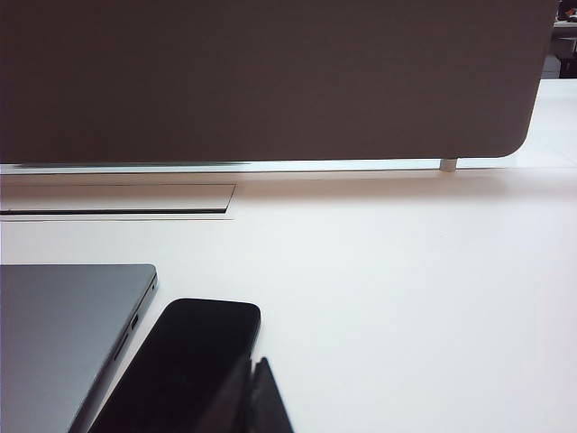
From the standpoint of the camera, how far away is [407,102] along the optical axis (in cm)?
57.1

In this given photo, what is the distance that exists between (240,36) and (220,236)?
26.4cm

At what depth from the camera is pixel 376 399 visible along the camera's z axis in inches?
10.87

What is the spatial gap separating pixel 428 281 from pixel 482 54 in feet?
1.084

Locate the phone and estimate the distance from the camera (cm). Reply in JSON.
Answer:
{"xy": [181, 356], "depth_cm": 28.7}

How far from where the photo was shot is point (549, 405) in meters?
0.268

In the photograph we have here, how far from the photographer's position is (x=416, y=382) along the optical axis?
0.946 ft

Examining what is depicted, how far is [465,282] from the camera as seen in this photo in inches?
15.24

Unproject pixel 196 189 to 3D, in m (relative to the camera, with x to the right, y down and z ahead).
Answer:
(-0.141, -0.037, 0.598)

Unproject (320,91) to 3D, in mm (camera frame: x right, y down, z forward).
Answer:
(37, -171, 567)

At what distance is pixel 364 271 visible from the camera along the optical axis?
1.337 ft

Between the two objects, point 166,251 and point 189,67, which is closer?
point 166,251

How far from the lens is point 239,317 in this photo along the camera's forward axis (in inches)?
13.04

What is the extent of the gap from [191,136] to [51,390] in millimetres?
413

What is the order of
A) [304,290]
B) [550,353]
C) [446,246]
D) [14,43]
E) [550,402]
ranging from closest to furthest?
[550,402] < [550,353] < [304,290] < [446,246] < [14,43]

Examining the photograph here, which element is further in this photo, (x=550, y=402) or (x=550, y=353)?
(x=550, y=353)

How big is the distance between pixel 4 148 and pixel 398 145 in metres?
0.599

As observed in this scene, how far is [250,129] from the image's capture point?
1.963 feet
